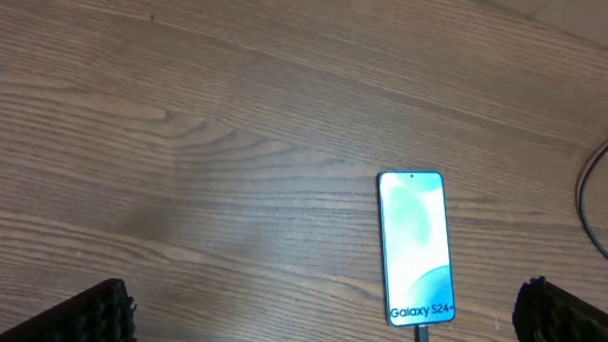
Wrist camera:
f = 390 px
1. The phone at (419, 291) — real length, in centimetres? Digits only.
15.7
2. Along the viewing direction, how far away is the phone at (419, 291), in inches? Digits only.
15.5
